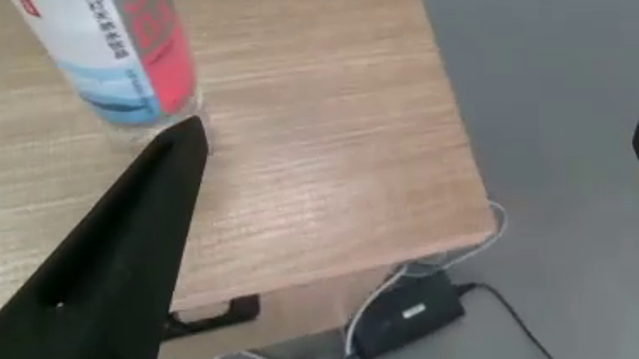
(1) Is point (419, 325) more in the foreground than point (234, 121)?
Solution: nope
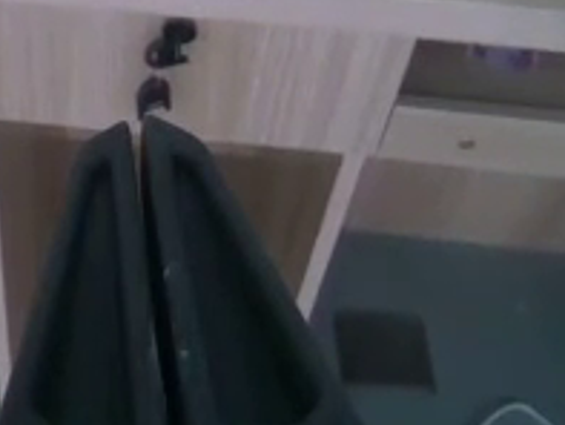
(2) Is point (560, 136) more in the foreground than point (560, 354)?
Solution: yep
